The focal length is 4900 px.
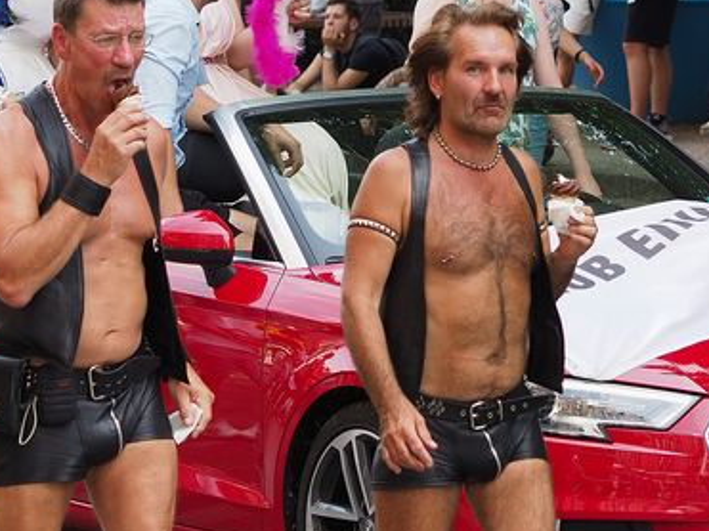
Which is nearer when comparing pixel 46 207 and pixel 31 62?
pixel 46 207

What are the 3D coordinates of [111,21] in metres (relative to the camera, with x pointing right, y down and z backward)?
(-0.50, -0.50, -10.12)

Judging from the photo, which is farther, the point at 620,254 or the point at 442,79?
the point at 620,254

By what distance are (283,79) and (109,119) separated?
31.3 feet

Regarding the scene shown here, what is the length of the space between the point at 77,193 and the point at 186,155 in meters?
4.31

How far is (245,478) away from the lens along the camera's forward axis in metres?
13.3

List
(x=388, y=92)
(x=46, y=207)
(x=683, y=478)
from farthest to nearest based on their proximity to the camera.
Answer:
(x=388, y=92), (x=683, y=478), (x=46, y=207)

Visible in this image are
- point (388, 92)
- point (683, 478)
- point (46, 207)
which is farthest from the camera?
point (388, 92)

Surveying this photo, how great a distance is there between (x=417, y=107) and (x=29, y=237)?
3.49ft

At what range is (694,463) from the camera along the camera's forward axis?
12.2 m

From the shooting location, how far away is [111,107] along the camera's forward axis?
1027 cm

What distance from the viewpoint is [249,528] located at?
524 inches

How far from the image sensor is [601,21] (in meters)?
34.3

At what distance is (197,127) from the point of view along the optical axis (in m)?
14.3

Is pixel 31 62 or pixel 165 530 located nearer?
pixel 165 530

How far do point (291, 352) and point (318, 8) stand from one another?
1840 centimetres

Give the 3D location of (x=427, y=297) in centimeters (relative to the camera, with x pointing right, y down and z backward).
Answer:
(15, 7, -1045)

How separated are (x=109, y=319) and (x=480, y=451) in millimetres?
831

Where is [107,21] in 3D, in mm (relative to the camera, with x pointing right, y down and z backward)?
(-509, -503, -10118)

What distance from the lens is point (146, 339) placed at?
10.5 meters

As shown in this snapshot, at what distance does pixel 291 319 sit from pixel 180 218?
1.89m

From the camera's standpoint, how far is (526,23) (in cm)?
1785

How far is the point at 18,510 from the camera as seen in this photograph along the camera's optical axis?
1025 cm
